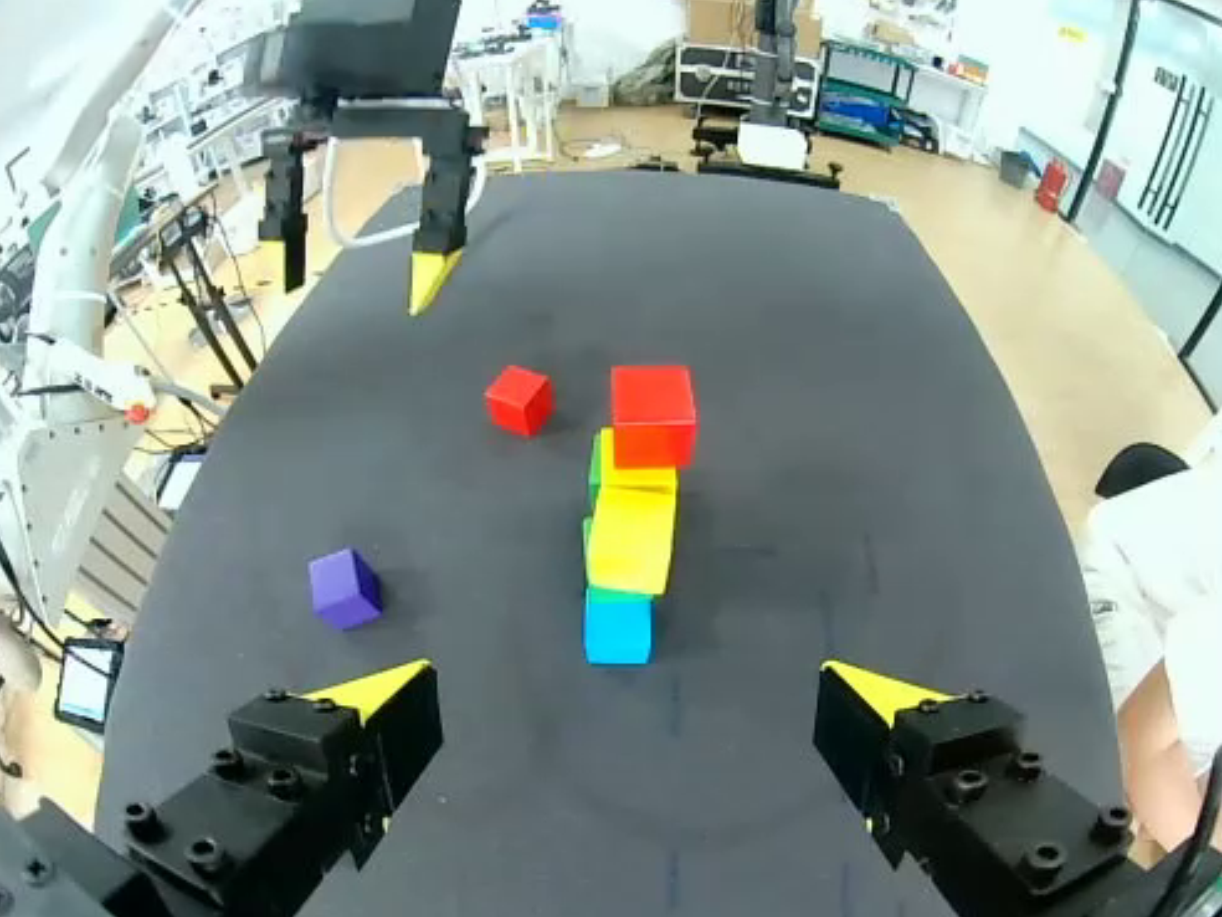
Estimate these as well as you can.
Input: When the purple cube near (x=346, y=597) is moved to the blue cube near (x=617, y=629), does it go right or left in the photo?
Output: right
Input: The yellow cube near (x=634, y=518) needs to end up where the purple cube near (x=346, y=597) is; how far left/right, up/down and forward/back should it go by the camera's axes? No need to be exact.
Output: left: 15 cm, then down: 4 cm, then forward: 3 cm
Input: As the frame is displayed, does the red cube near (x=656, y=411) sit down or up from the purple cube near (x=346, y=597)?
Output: up
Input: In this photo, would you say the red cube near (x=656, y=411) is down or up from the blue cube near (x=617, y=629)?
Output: up
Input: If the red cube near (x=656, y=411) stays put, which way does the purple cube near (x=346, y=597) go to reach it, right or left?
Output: right
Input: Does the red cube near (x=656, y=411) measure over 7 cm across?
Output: no
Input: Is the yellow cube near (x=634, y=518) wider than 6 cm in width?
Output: no
